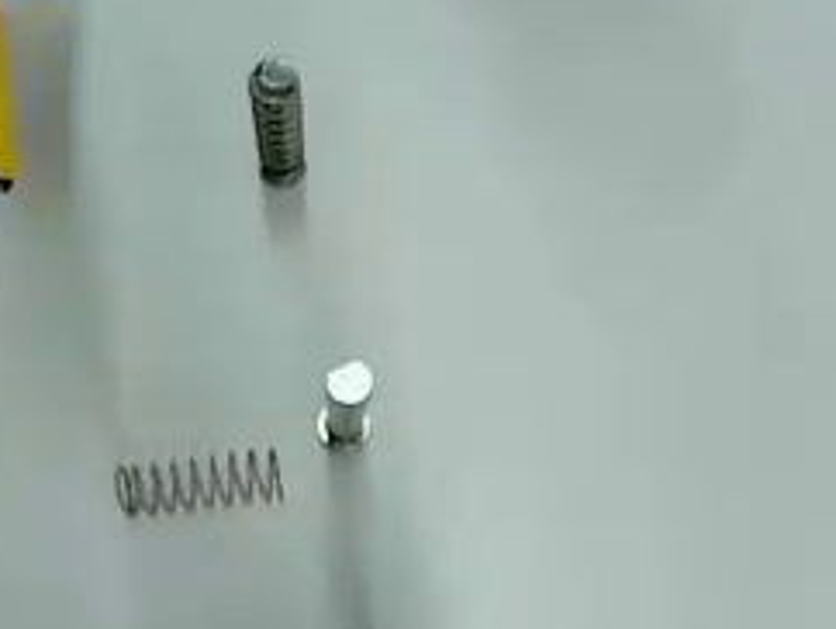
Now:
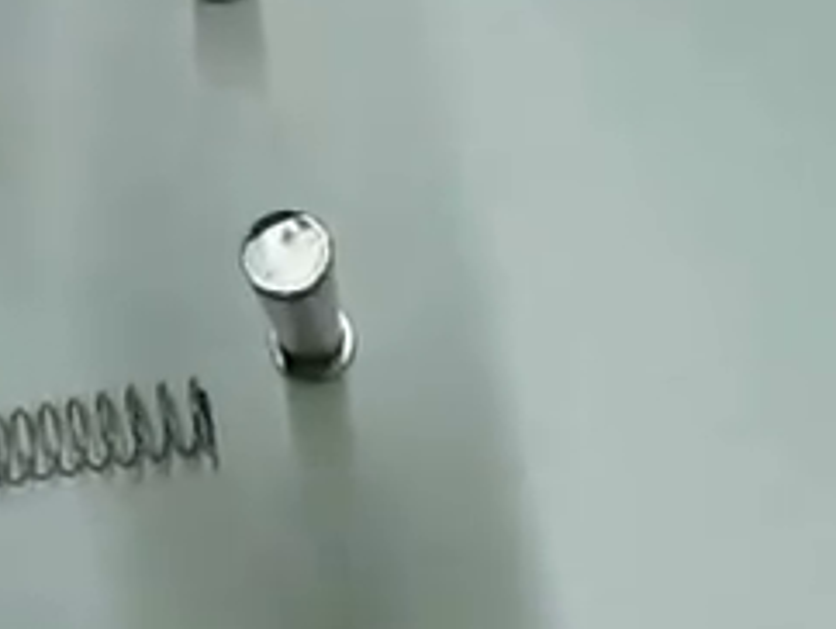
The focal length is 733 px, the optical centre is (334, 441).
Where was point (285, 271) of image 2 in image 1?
[346, 391]
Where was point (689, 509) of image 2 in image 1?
[590, 536]
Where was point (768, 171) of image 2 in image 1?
[655, 305]
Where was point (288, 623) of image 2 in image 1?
[328, 607]
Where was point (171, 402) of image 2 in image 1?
[255, 463]
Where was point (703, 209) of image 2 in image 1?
[604, 336]
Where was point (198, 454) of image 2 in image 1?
[272, 500]
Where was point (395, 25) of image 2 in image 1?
[400, 209]
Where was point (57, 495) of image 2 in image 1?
[176, 525]
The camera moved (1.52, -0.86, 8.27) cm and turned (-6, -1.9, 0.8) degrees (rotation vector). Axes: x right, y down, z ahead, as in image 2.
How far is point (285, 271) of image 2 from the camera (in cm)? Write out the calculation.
In image 1: (346, 391)
Lens distortion: small
Without the rotation = (346, 391) rotated by (6, 1.9, -0.8) degrees = (369, 313)
Parallax in x = 369 - 285 = 84 px
Pixels from centre = 369 - 334 = 35 px
Depth = (focal length * move right - pixels from centre * move ahead) / parallax = (733 * 1.52 - 35 * 8.27) / 84 = (1114.16 - 289.45) / 84 = 824.71 / 84 = 9.8 cm
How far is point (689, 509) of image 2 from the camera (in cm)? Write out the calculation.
In image 1: (590, 536)
Lens distortion: too large to triangulate
Depth by eye ≈ 14.2 cm
